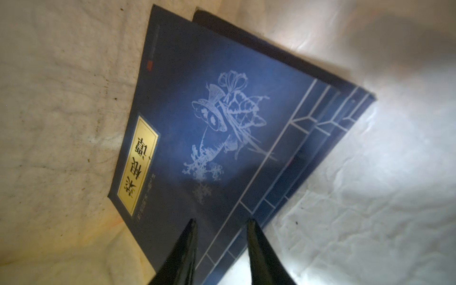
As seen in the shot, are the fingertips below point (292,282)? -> No.
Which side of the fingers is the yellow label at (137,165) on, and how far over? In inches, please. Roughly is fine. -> Estimate: 3 inches left.
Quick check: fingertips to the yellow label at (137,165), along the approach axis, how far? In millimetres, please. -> Around 68 millimetres forward.
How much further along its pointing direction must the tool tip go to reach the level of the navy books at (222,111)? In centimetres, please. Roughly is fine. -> The navy books at (222,111): 4 centimetres.
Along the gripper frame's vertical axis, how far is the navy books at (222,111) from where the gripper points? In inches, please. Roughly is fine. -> Move 2 inches up.
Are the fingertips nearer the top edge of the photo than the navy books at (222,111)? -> No.
